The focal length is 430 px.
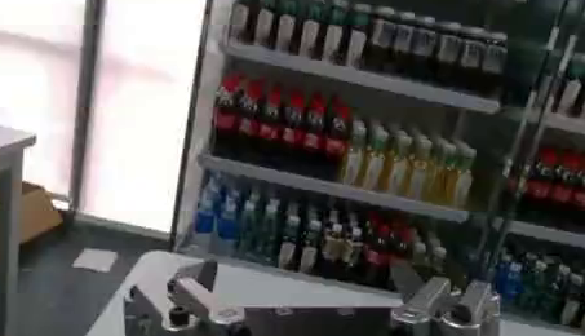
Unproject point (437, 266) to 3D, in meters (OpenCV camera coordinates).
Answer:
(0.486, 0.332, 1.446)

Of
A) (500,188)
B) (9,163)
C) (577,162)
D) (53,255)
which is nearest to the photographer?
(9,163)

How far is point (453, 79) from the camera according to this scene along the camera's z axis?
1363mm

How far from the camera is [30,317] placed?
4.845 ft

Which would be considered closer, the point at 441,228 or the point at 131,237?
the point at 441,228

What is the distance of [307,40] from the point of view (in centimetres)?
130.6

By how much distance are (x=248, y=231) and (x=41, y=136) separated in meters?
1.289

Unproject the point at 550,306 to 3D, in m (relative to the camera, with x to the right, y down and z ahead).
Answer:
(0.881, 0.474, 1.470)

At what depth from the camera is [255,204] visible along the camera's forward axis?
142.1 centimetres

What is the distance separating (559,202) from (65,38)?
6.896 feet

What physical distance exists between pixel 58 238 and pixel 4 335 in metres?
1.010

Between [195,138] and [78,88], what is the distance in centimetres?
94.3

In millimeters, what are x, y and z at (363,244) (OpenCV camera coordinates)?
(235, 254, 1422)

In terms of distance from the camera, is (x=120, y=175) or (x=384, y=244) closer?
(x=384, y=244)

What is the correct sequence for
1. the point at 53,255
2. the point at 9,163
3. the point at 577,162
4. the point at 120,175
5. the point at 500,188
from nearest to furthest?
1. the point at 9,163
2. the point at 500,188
3. the point at 577,162
4. the point at 53,255
5. the point at 120,175

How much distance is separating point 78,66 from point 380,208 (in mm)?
1499

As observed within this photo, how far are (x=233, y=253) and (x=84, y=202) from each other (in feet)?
3.576

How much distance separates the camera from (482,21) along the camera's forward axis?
4.947 ft

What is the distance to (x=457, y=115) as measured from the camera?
165.4 cm

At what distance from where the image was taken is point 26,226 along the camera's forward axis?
69.73 inches

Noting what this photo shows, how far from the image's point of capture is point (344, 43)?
132.2 centimetres

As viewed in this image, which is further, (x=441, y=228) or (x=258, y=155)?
(x=441, y=228)

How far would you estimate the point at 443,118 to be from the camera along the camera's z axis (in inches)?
65.75
